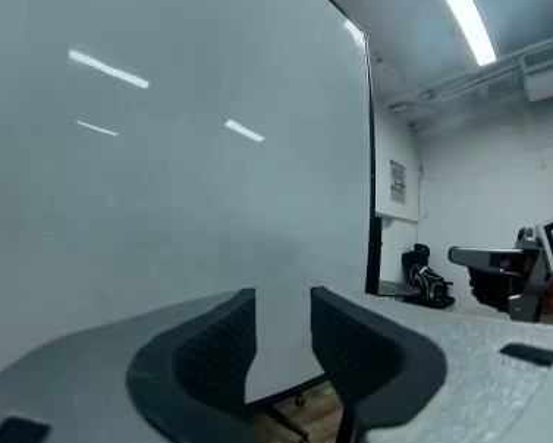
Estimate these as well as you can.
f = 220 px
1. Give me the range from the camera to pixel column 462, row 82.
approx. 2.01 m
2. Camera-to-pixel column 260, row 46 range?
approx. 0.29 m
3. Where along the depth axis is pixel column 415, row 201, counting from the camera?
approx. 3.23 m
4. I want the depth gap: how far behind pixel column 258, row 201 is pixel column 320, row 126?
approx. 0.07 m
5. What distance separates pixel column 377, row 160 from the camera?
approx. 2.64 m
